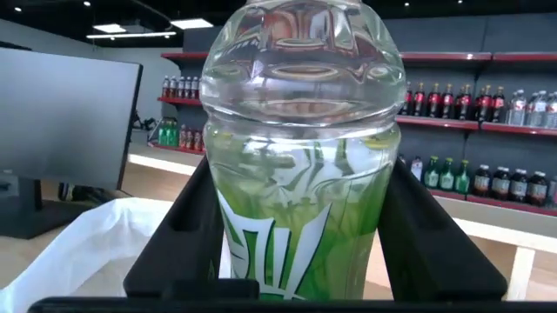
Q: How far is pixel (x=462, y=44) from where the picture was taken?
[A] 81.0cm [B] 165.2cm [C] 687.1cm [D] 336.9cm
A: B
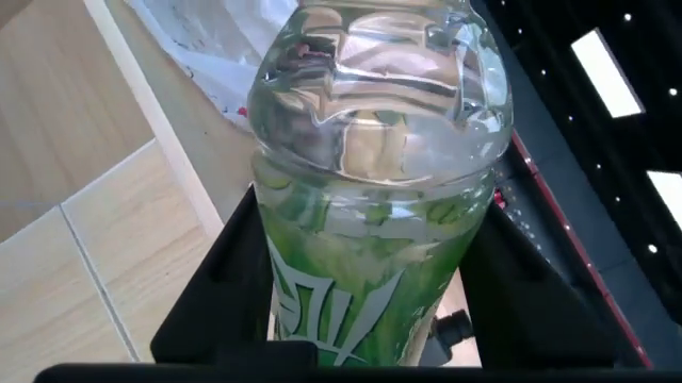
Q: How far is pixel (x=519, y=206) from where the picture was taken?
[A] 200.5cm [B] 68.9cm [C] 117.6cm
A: A
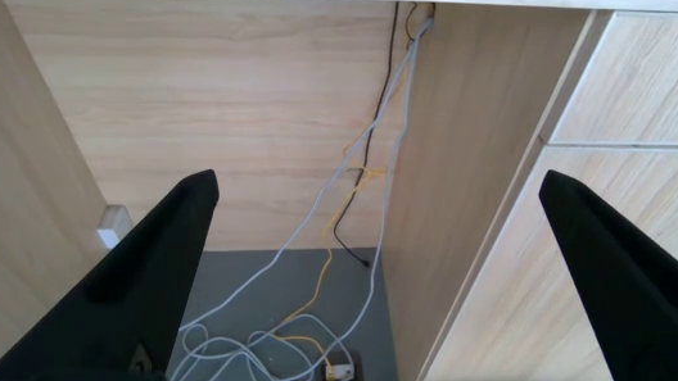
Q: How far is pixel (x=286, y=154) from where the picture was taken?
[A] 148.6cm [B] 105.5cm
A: B
